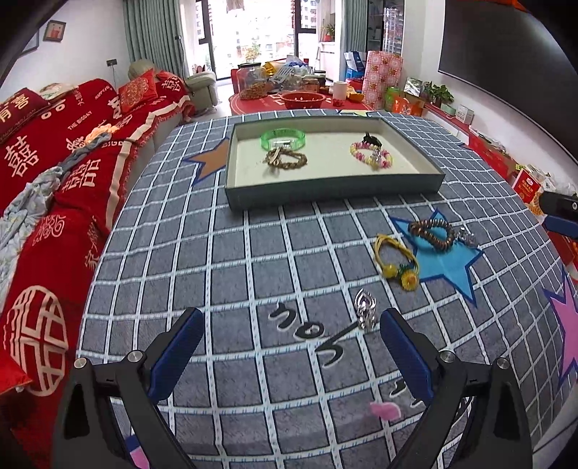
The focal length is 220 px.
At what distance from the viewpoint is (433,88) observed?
1606mm

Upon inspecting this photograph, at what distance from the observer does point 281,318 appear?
17.1cm

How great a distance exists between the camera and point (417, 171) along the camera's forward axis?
11.96 inches

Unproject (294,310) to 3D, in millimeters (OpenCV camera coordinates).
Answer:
(2, 51, 175)

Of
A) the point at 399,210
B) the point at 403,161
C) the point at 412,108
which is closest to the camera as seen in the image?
the point at 399,210

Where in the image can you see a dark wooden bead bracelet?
(432, 233)

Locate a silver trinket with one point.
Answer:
(466, 236)

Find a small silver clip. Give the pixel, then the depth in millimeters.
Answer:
[365, 313], 169 millimeters

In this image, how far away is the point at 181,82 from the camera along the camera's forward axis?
1568 mm

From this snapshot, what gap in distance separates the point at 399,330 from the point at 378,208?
0.619ft

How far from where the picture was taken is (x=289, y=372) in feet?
0.470

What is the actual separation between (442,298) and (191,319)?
207 millimetres

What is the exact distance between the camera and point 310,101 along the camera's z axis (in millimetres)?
697

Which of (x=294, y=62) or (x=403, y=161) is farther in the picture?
(x=294, y=62)

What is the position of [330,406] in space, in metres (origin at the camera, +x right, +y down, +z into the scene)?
(0.027, 0.112, 0.126)

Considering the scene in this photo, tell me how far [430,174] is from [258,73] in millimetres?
1224

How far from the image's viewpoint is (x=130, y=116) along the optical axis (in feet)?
3.509

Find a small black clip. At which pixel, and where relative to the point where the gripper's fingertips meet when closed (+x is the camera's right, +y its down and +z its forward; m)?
[371,138], offset (0.138, -0.222, 0.203)

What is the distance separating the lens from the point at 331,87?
96.7 centimetres

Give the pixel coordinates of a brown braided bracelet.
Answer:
[287, 159]

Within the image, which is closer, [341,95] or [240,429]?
[240,429]

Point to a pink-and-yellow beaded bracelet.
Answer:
(372, 156)

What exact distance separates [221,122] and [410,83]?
2685mm
